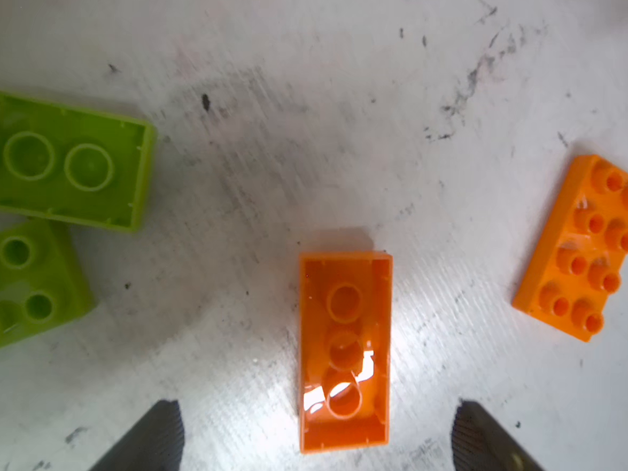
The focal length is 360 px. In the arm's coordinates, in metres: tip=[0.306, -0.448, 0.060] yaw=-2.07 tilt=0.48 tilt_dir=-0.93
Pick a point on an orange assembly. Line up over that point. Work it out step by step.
Orange assembly: at (589, 237)
Going straight down, the gripper lands at: (299, 368)
Offset right in the image ≈ 0.110 m
Offset up in the image ≈ 0.041 m
Image right, in the arm's axes = (cos(yaw), sin(yaw)) = (cos(-2.07), sin(-2.07)) = (-0.479, -0.878)
Image up, in the arm's axes = (-sin(yaw), cos(yaw)) = (0.878, -0.479)
Move = offset right × image right + offset up × image up = 0.110 × (-0.479, -0.878) + 0.041 × (0.878, -0.479) = (-0.017, -0.116) m
New position = tip + move = (0.306, -0.448) + (-0.017, -0.116) = (0.289, -0.564) m
Length of the move = √((-0.017)² + (-0.116)²) = 0.117 m
Already lined up (within 0.02 m)? 0.117 ≥ 0.02, so no
